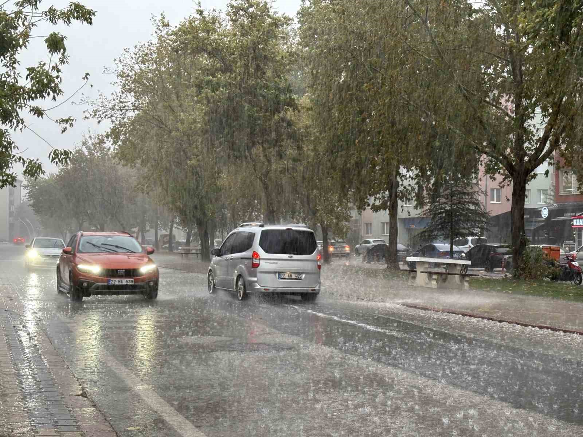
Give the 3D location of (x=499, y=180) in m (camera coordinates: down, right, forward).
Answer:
(-3.54, 19.35, 71.94)

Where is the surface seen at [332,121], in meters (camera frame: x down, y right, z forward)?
(-3.49, 1.46, 27.81)

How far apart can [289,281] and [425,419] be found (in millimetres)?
12061

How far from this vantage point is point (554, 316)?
48.6ft

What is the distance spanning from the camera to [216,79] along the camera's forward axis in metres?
30.7

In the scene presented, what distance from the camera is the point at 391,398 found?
7.09m

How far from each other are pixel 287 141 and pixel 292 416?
90.7 feet

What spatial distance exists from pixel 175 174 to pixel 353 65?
20930mm

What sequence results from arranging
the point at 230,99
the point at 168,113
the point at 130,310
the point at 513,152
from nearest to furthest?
the point at 130,310 → the point at 513,152 → the point at 230,99 → the point at 168,113

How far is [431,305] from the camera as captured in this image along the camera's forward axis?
1712 centimetres

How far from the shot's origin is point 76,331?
1205 centimetres

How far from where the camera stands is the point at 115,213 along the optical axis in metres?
79.4

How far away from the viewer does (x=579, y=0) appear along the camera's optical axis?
13805 millimetres

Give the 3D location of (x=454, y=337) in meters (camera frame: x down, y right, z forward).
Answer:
(1.81, 2.47, 11.72)

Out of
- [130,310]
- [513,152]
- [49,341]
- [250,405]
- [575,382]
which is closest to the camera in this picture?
[250,405]

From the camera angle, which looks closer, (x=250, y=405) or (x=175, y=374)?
(x=250, y=405)

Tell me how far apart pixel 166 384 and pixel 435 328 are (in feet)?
21.1

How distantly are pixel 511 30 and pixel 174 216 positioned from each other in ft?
142

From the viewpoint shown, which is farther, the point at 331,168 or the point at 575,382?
the point at 331,168

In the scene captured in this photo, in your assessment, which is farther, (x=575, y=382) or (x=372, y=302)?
(x=372, y=302)

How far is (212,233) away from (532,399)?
49.4m

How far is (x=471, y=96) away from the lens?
2339 cm

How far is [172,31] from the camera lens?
31.9m
